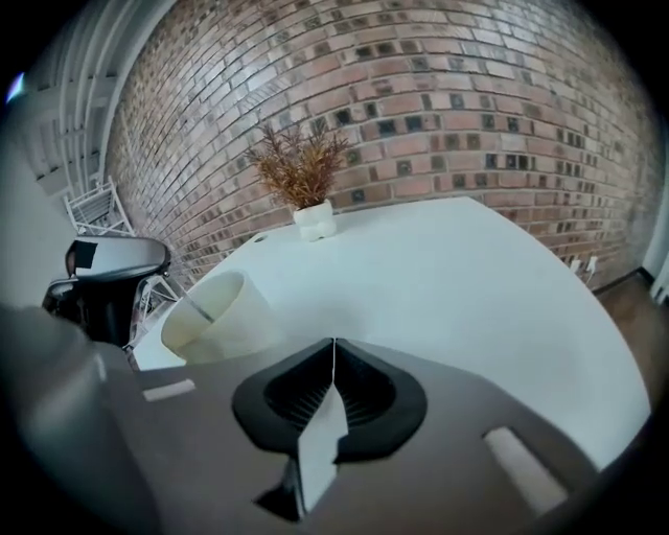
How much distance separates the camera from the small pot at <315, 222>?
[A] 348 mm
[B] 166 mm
A
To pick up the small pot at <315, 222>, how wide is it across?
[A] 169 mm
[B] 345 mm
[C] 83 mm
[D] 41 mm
C
